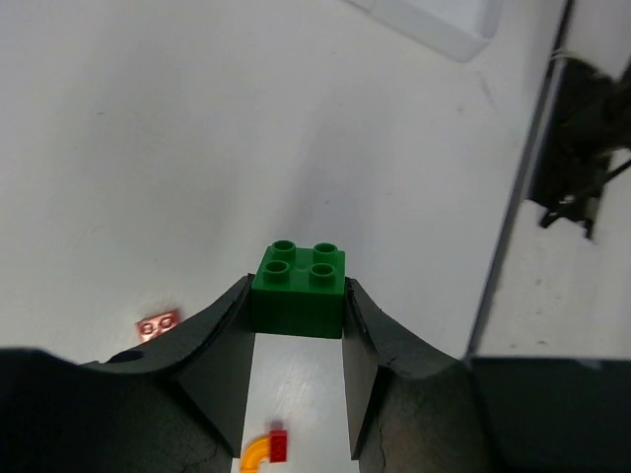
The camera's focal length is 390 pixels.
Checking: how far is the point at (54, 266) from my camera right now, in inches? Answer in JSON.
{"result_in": 12.7}
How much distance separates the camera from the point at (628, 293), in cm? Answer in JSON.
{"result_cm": 46.7}
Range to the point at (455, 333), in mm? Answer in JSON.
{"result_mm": 400}
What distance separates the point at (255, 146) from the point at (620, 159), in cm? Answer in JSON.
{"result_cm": 45.8}
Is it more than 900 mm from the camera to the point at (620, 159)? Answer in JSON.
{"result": false}
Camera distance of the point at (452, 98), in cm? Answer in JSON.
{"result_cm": 43.5}
